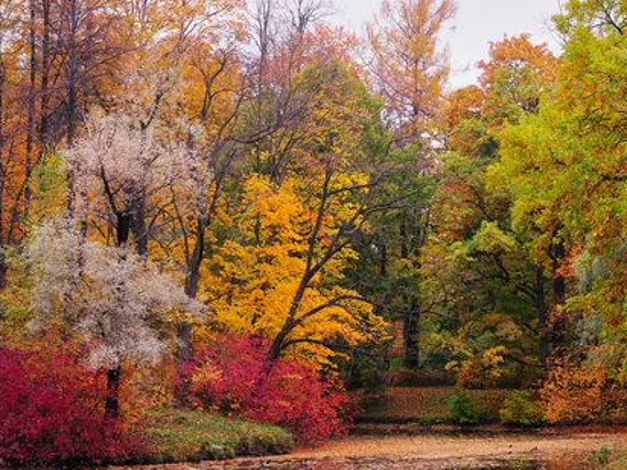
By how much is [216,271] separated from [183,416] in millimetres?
10597

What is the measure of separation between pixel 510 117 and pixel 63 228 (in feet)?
66.7

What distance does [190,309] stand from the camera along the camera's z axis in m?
24.5

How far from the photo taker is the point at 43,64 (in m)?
28.7

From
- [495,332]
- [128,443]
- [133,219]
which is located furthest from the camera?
[495,332]

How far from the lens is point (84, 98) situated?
2976 centimetres

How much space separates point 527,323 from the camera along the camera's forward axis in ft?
129

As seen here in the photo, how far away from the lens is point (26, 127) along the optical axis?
2815 cm

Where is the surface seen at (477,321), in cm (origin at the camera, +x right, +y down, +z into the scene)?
(681, 361, 3837)

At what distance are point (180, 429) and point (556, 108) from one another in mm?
13200

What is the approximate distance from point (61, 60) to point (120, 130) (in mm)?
7352

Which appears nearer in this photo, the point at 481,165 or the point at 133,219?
the point at 133,219

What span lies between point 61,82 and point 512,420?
21.4 metres

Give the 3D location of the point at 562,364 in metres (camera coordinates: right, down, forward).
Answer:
(9.84, 5.12, 36.35)

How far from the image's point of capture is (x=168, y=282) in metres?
23.4

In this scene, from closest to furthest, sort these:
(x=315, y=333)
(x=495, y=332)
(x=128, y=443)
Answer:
(x=128, y=443) → (x=315, y=333) → (x=495, y=332)

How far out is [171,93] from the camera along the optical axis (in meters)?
26.8

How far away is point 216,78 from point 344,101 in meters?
5.99

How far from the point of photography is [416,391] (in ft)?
140

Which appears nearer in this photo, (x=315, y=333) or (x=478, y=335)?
(x=315, y=333)

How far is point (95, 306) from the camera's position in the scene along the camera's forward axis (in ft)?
73.8

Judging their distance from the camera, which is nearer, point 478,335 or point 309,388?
point 309,388

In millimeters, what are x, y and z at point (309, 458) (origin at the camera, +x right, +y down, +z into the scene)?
(-99, 6054, 25180)
